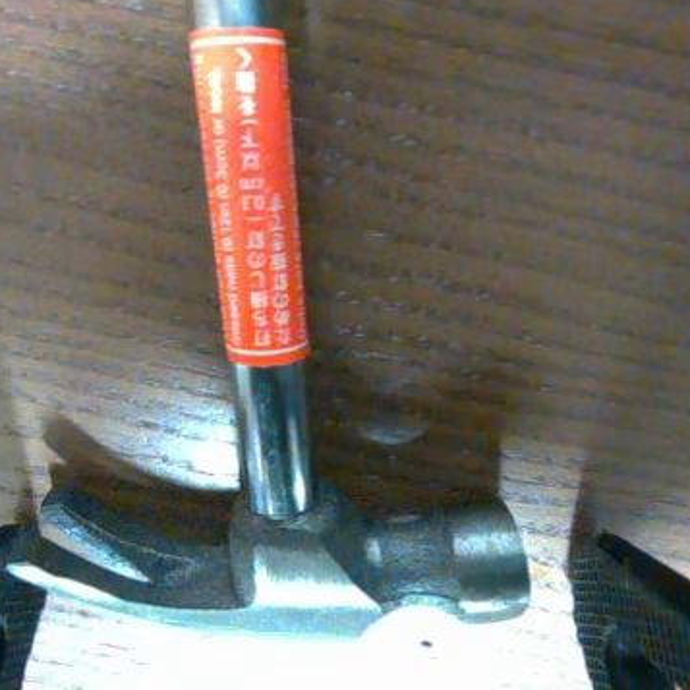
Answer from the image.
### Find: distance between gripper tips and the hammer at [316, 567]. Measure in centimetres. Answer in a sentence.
Measured at the fingertips, my distance to the hammer at [316, 567] is 1.7 cm.

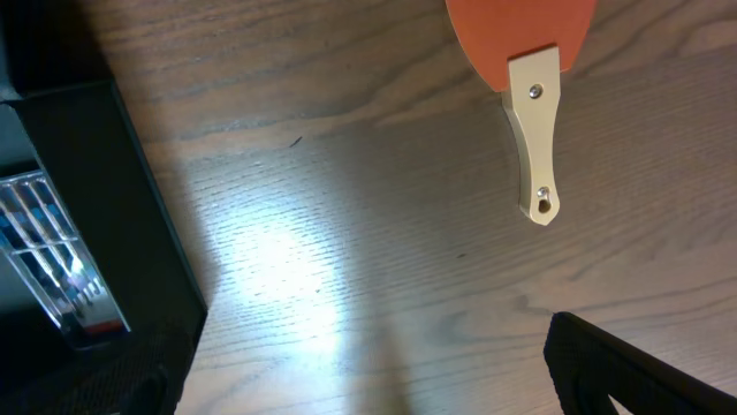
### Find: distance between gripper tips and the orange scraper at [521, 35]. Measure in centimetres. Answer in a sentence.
Measured at the fingertips, my distance to the orange scraper at [521, 35] is 21.7 cm.

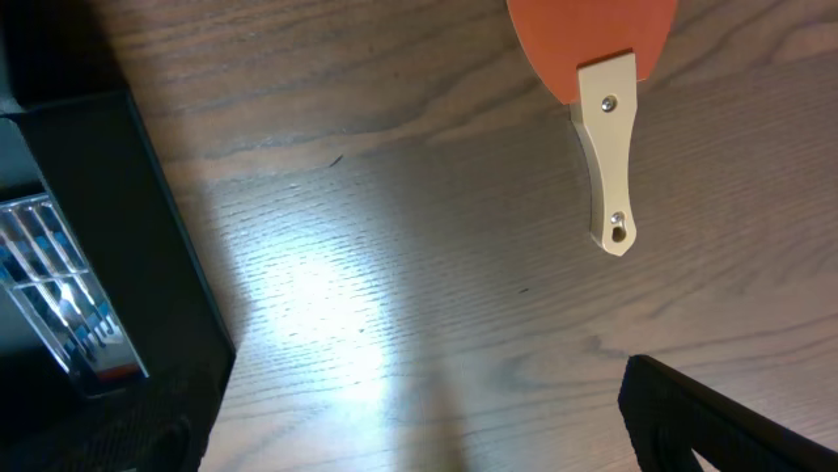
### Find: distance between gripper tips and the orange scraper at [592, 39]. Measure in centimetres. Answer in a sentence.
Measured at the fingertips, my distance to the orange scraper at [592, 39] is 21.7 cm.

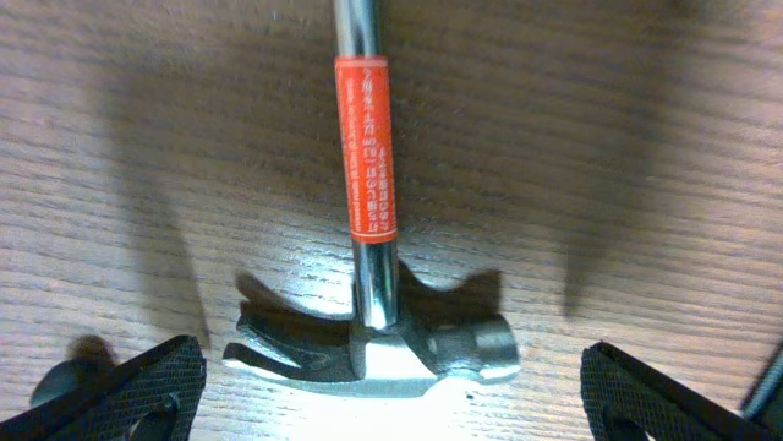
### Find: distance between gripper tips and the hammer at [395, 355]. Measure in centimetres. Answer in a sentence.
Measured at the fingertips, my distance to the hammer at [395, 355] is 0.7 cm.

